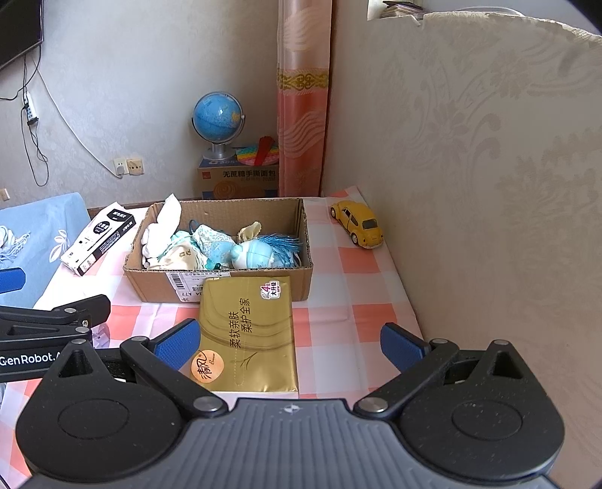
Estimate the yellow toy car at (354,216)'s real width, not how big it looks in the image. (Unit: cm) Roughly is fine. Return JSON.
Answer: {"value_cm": 5}
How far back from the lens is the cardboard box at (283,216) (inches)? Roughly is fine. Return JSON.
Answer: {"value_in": 16}
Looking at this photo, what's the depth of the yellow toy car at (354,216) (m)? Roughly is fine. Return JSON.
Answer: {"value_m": 0.43}
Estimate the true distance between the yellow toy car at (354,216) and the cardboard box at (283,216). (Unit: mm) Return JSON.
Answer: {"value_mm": 112}
